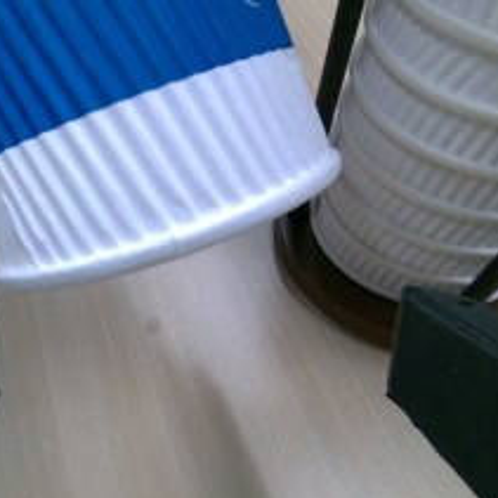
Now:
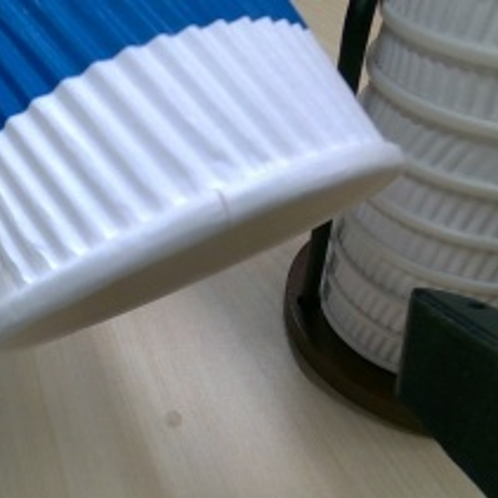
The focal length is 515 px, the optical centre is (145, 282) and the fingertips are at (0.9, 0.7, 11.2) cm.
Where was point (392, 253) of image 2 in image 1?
[384, 173]
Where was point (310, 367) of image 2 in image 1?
[292, 280]
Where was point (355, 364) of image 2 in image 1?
[336, 281]
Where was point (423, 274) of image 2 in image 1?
[414, 199]
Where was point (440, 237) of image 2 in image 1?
[434, 161]
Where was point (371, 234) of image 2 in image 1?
[365, 151]
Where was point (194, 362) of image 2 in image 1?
[178, 271]
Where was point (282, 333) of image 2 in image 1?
[268, 245]
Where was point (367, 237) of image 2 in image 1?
[360, 153]
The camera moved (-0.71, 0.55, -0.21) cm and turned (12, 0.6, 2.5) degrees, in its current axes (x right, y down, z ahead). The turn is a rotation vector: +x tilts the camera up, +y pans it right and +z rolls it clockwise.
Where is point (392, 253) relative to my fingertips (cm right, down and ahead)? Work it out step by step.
In image 1: (384, 173)
Lens distortion: small
With the camera's turn undone = (384, 173) rotated by (-12, -0.6, -2.5) degrees = (369, 273)
Shift in x = 369 − 392 = -23 px
Pixels from centre = 369 − 145 = 224 px
Depth = (focal length × move right − pixels from centre × move ahead) / shift = (515 × (-0.71) − 224 × (-0.21)) / (-23) = (-365.65 − (-47.04)) / (-23) = -318.61 / (-23) = 13.9 cm
Right of the camera = (x − centre x) × depth / focal length = (392 − 145) × 13.9 / 515 = 6.7 cm
Down from the camera = (y − centre y) × depth / focal length = (253 − 282) × 13.9 / 515 = -0.8 cm
Offset = (right, down, depth) − fingertips = (6.7, -0.8, 13.9) − (0.9, 0.7, 11.2) = (5.8, -1.5, 2.7) cm
If I closed now, would that point be between the fingertips? no
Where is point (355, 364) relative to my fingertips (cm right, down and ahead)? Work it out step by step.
In image 1: (336, 281)
Lens distortion: small
With the camera's turn undone = (336, 281) rotated by (-12, -0.6, -2.5) degrees = (336, 382)
Shift in x = 336 − 355 = -19 px
Pixels from centre = 336 − 145 = 191 px
Depth = (focal length × move right − pixels from centre × move ahead) / shift = (515 × (-0.71) − 191 × (-0.21)) / (-19) = (-365.65 − (-40.11)) / (-19) = -325.54 / (-19) = 17.1 cm
Right of the camera = (x − centre x) × depth / focal length = (355 − 145) × 17.1 / 515 = 7.0 cm
Down from the camera = (y − centre y) × depth / focal length = (364 − 282) × 17.1 / 515 = 2.7 cm
Offset = (right, down, depth) − fingertips = (7.0, 2.7, 17.1) − (0.9, 0.7, 11.2) = (6.1, 2.0, 5.9) cm
If I closed now, would that point be between the fingertips? no
